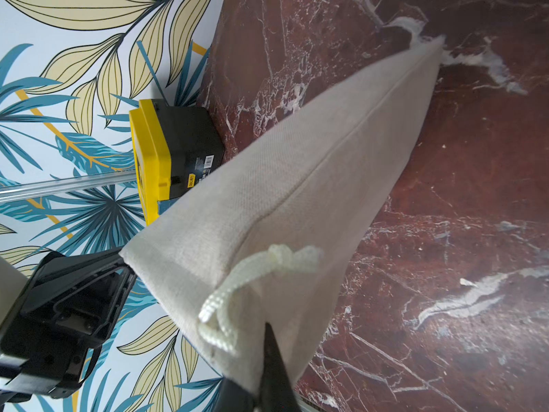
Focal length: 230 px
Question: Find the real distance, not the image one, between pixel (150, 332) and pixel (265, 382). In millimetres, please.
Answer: 857 mm

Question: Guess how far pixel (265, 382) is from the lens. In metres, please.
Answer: 0.067 m

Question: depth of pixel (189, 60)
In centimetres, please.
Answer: 52.9 cm

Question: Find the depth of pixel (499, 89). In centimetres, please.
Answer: 17.2 cm

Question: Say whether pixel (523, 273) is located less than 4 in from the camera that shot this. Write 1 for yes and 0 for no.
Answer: 0

